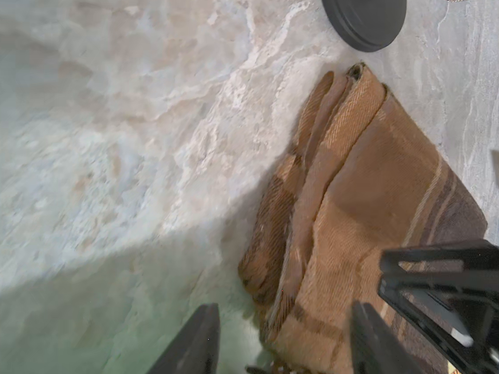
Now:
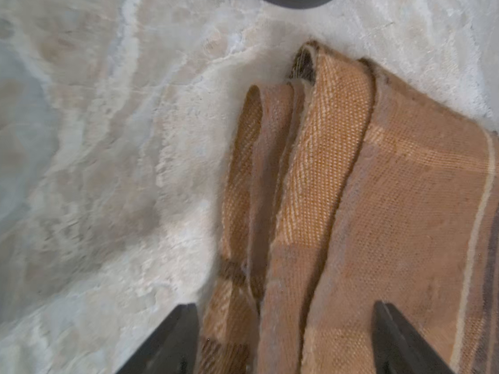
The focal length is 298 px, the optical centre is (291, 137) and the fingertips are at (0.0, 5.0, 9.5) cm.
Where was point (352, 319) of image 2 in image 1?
[346, 208]
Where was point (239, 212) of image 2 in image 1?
[307, 125]
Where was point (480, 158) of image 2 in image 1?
[432, 162]
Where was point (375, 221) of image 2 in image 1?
[370, 160]
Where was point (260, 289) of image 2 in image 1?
[309, 162]
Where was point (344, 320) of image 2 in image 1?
[342, 204]
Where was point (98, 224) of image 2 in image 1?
[249, 99]
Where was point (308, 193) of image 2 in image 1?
[343, 129]
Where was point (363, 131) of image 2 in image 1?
[376, 111]
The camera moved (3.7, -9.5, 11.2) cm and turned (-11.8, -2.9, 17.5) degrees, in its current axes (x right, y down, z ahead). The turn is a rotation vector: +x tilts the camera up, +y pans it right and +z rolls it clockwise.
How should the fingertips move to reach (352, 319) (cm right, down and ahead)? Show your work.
Match in image 1: (346, 208)
Lens distortion: small
With the camera's turn undone = (346, 208) rotated by (11.8, 2.9, -17.5) degrees = (370, 125)
Shift in y = 125 - 319 = -194 px
Pixels from centre = 125 - 137 = -12 px
Depth = (focal length · move down - pixels from centre · move ahead) / shift = (298 · (-9.5) - (-12) · 11.2) / (-194) = (-2831 - (-134.4)) / (-194) = -2696.6 / (-194) = 13.9 cm
Right of the camera ≈ 2.9 cm
Down from the camera ≈ 7.9 cm
Offset = (right, down, depth) - fingertips = (2.9, 7.9, 13.9) - (0.0, 5.0, 9.5) = (2.9, 2.9, 4.4) cm
Between the fingers? no
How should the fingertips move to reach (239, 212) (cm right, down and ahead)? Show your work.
Match in image 1: (307, 125)
Lens distortion: small
With the camera's turn undone = (307, 125) rotated by (11.8, 2.9, -17.5) degrees = (309, 56)
Shift in y = 56 - 212 = -156 px
Pixels from centre = 56 - 137 = -81 px
Depth = (focal length · move down - pixels from centre · move ahead) / shift = (298 · (-9.5) - (-81) · 11.2) / (-156) = (-2831 - (-907.2)) / (-156) = -1923.8 / (-156) = 12.3 cm
Right of the camera ≈ -2.2 cm
Down from the camera ≈ 2.9 cm
Offset = (right, down, depth) - fingertips = (-2.2, 2.9, 12.3) - (0.0, 5.0, 9.5) = (-2.2, -2.1, 2.8) cm
Between the fingers? no
